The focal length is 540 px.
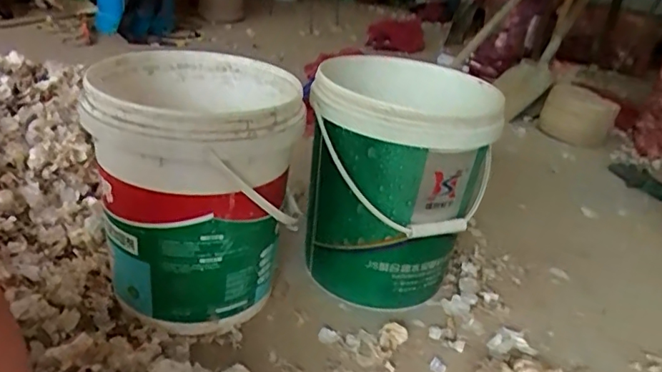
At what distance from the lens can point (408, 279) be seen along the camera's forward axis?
34.25 inches

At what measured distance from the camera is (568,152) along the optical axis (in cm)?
159.8

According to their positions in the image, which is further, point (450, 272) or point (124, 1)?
point (124, 1)

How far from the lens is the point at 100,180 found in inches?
42.40

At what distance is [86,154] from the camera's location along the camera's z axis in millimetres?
1066

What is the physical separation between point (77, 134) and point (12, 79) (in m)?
0.21

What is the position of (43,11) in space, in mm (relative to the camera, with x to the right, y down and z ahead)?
(-1213, -734, 2278)

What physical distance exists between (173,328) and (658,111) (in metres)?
1.65

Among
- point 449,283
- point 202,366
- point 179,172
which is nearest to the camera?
point 179,172

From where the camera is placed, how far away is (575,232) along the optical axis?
1.25 m

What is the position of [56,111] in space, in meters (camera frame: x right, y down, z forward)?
(-0.576, -0.155, 1.134)

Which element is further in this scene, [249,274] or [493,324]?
[493,324]

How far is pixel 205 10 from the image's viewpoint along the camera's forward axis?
2628 mm

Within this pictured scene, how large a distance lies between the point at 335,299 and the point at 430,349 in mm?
177

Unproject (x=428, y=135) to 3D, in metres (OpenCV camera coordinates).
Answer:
(0.126, -0.065, 0.700)

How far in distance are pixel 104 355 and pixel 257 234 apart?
24.6 centimetres

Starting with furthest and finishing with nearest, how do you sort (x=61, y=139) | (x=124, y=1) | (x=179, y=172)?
(x=124, y=1) → (x=61, y=139) → (x=179, y=172)

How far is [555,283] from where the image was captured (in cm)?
103.1

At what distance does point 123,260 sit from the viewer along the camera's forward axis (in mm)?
757

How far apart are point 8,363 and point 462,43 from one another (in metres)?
2.35

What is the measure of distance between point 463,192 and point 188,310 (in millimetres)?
443

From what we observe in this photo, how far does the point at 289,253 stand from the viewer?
100.7 cm

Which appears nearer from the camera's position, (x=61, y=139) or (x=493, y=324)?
(x=493, y=324)
